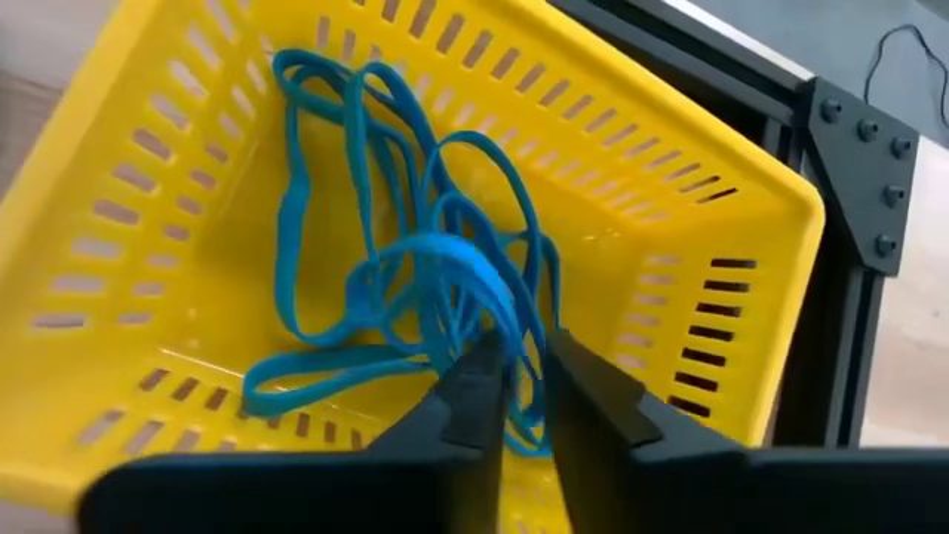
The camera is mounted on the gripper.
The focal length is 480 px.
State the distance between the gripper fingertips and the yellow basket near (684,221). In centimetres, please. 7.4
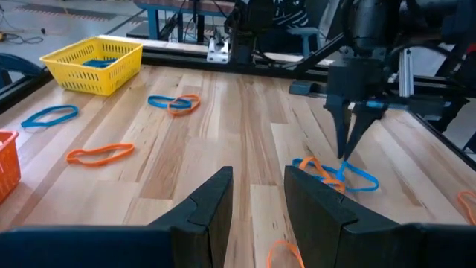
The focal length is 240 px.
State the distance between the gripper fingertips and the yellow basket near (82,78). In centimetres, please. 41.4
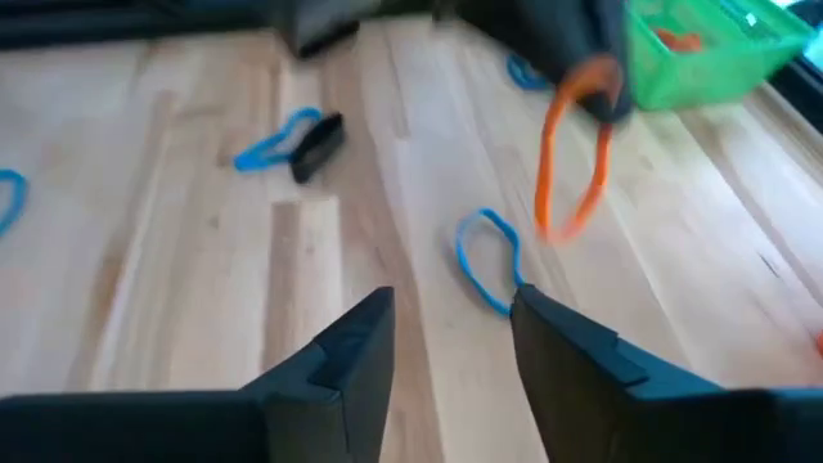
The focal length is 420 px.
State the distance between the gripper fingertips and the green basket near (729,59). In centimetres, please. 30.8
